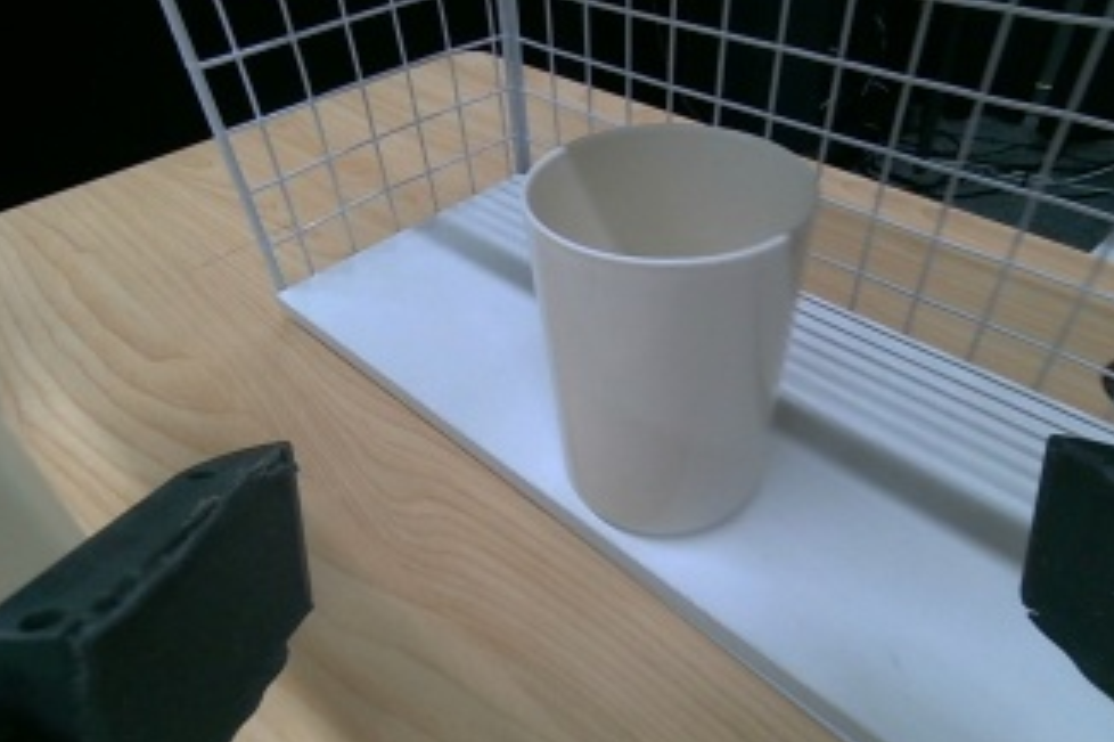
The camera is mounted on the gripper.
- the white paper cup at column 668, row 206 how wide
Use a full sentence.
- The real width of the white paper cup at column 668, row 206 is roughly 61 mm.
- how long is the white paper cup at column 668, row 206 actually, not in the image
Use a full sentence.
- The physical length of the white paper cup at column 668, row 206 comes to roughly 116 mm.
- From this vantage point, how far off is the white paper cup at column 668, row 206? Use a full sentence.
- The distance between the lens and the white paper cup at column 668, row 206 is 219 mm.
